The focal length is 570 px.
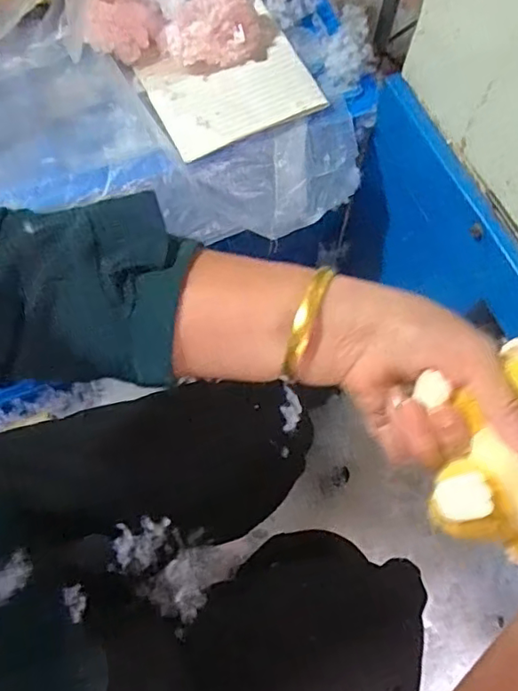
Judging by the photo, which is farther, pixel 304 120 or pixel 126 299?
pixel 304 120

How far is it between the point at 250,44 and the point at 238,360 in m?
0.480

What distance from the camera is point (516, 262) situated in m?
0.544

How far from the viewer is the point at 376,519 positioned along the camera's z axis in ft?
2.512

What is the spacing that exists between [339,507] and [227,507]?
0.317 metres

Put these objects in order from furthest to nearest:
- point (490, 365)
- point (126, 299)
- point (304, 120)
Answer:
1. point (304, 120)
2. point (126, 299)
3. point (490, 365)

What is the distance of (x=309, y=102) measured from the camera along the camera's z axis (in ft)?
2.042

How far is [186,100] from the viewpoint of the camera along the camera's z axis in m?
0.632

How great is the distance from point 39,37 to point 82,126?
5.14 inches

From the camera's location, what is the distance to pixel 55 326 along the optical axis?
30.2 cm

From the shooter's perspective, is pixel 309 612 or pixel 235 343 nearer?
pixel 235 343

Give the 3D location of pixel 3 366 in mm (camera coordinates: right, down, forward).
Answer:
(-131, 11, 301)

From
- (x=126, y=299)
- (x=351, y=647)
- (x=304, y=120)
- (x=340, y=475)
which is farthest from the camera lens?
(x=340, y=475)

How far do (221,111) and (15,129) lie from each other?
219mm

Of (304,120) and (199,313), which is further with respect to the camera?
(304,120)

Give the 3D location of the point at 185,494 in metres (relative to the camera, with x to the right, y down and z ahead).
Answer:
(-0.061, 0.125, 0.482)

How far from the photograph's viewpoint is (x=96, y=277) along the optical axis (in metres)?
0.300

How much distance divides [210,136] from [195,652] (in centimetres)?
48.8

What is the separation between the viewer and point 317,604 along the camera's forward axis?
0.447 m

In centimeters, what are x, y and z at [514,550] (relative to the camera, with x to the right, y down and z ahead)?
(12.5, 10.0, 27.3)

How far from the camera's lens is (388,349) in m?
0.282

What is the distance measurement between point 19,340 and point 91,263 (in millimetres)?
54

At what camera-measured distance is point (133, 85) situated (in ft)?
2.098
